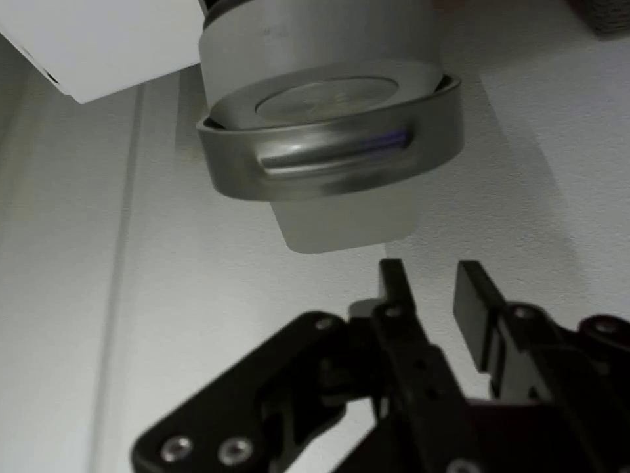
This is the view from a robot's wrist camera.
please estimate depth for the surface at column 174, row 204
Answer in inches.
32.0 inches
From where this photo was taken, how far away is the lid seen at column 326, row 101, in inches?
7.6 inches
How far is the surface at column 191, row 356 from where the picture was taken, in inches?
25.8 inches
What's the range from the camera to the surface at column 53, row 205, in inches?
36.4 inches
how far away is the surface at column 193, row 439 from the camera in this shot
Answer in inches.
3.3 inches
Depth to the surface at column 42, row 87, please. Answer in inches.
45.7 inches
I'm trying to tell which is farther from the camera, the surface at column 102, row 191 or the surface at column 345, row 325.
The surface at column 102, row 191
